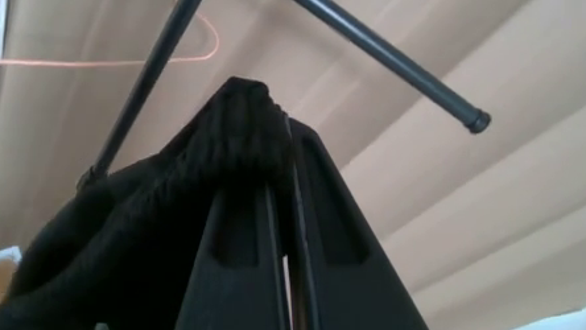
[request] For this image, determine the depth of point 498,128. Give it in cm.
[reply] Estimated at 62.8 cm.
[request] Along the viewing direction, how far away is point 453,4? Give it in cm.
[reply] 53.4 cm, roughly.
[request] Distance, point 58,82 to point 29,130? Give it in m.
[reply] Around 0.139 m.
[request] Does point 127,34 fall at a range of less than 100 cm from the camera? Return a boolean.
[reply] true
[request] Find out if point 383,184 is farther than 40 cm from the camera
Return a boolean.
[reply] true
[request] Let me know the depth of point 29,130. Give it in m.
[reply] Approximately 0.814 m.
